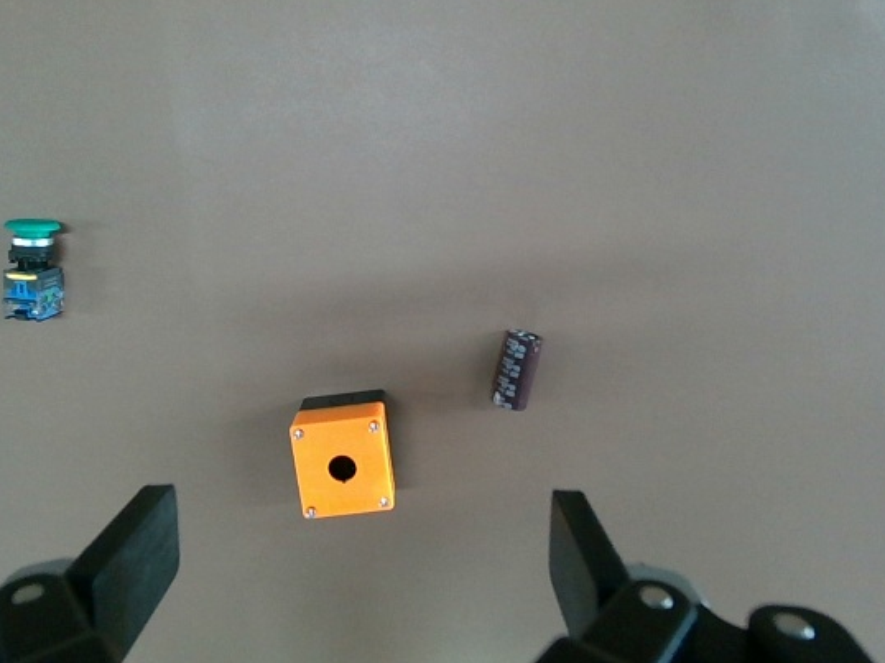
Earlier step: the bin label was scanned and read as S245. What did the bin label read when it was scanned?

The bin label read S245.

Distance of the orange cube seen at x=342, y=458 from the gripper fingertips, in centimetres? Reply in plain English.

35.4 cm, roughly.

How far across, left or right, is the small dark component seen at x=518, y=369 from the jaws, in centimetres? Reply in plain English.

For the small dark component seen at x=518, y=369: 10.1 cm right.

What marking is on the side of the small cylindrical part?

Pale printed lettering

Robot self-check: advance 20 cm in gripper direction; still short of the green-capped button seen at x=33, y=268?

yes

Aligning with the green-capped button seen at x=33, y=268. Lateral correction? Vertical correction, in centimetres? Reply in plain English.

The offset is 28.4 cm left and 2.5 cm up.

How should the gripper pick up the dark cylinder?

Close the jaws gently across its rounded sides so that it doesn't roll or get dented.

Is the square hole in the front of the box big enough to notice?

The hole in the front of the box is easy to notice, but it's round, not square.

